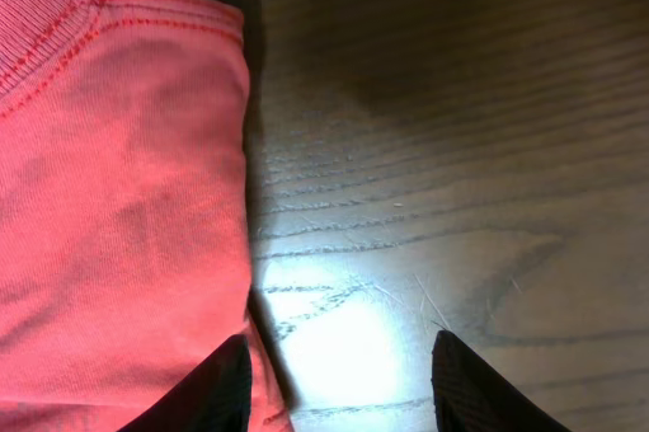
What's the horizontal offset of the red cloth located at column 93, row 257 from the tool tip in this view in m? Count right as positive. -0.094
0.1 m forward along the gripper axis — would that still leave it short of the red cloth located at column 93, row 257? no
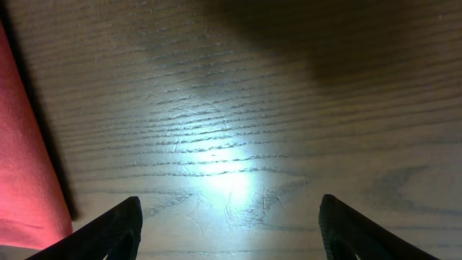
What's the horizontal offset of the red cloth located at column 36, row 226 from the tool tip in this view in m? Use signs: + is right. -0.154
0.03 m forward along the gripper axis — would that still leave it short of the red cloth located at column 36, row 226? yes
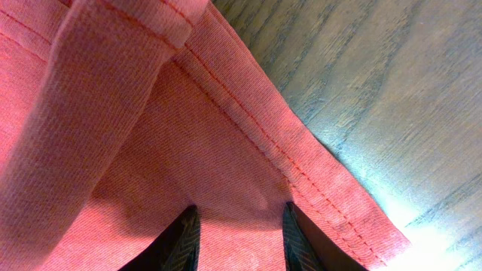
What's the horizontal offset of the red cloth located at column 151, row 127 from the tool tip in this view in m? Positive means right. -0.030
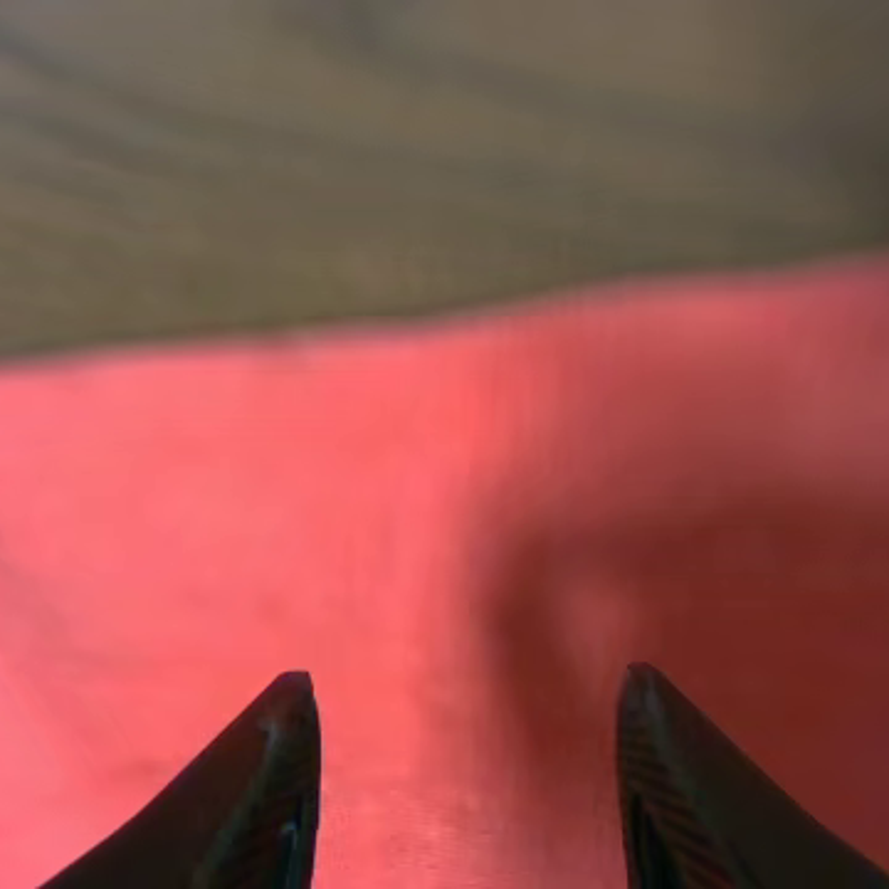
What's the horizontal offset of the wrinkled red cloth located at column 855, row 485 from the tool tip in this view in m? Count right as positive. +0.064
